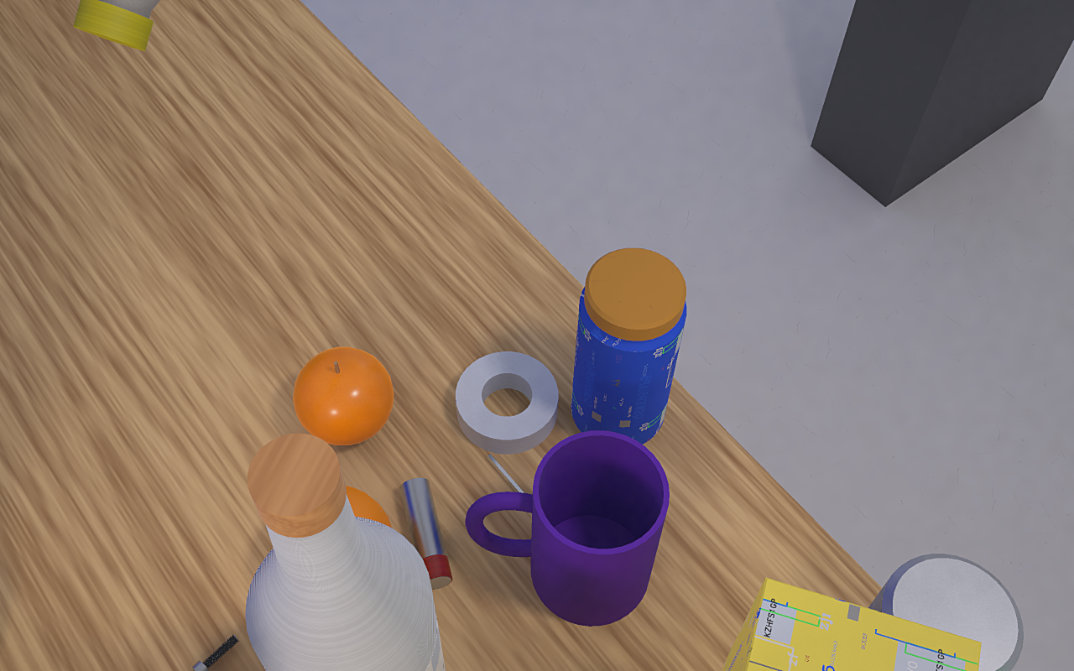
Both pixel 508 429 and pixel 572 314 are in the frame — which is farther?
pixel 572 314

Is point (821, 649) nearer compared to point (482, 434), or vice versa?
point (821, 649)

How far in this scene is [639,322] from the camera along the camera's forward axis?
60.4 centimetres

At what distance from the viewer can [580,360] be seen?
2.165ft

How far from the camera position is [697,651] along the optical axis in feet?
2.119

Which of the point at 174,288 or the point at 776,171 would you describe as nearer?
the point at 174,288

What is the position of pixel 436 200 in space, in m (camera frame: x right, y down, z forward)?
(-0.073, -0.099, 0.829)

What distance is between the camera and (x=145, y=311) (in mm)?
771

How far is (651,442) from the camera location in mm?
720

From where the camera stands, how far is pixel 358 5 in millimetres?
2014

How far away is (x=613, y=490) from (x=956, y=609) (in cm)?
19.8

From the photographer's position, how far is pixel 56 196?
2.709 ft

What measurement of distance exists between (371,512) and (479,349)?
0.163 m

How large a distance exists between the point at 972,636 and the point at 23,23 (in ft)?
2.744

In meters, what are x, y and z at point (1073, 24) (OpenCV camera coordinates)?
(0.823, -0.477, 1.746)

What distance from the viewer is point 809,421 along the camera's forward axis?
155.6cm

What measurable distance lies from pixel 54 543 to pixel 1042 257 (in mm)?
1501
